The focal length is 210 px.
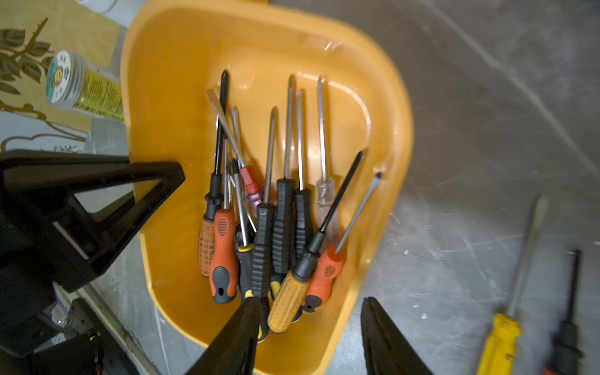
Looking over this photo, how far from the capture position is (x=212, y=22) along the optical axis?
126 millimetres

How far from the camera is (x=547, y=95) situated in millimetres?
167

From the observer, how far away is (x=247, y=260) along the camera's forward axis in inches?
7.43

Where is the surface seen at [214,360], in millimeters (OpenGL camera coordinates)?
(-27, -48, -63)

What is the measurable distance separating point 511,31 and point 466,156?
0.345ft

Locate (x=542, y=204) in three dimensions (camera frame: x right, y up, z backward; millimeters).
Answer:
(186, -12, -163)

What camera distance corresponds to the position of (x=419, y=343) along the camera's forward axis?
18.5 centimetres

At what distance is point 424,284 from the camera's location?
18.8 centimetres

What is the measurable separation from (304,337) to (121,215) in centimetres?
17.3

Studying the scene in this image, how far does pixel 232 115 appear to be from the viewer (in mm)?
183

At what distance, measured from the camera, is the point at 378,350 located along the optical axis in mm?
73

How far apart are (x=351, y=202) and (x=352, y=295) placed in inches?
2.49

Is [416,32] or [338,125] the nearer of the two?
[338,125]

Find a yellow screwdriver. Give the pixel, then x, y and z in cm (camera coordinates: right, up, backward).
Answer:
[500,337], at (14.6, -10.3, -15.6)

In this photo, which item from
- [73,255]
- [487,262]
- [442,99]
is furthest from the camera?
[442,99]

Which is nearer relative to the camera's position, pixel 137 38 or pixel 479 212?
pixel 137 38

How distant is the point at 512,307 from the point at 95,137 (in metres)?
0.659

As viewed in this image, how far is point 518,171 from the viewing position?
170 millimetres
